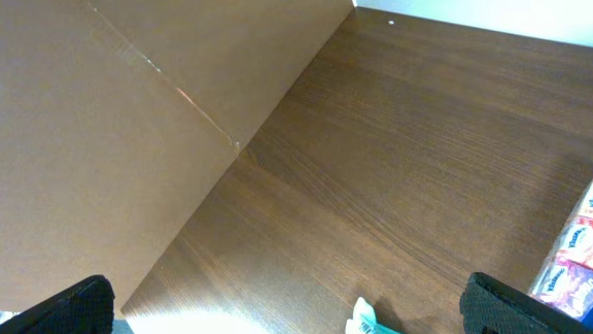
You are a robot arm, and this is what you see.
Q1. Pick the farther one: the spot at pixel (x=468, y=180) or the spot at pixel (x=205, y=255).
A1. the spot at pixel (x=205, y=255)

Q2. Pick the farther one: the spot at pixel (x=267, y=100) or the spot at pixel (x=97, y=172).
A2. the spot at pixel (x=267, y=100)

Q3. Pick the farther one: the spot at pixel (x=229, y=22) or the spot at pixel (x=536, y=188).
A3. the spot at pixel (x=229, y=22)

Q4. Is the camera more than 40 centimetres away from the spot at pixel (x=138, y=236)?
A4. yes

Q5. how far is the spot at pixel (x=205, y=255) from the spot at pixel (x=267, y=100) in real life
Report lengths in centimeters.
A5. 32.7 centimetres

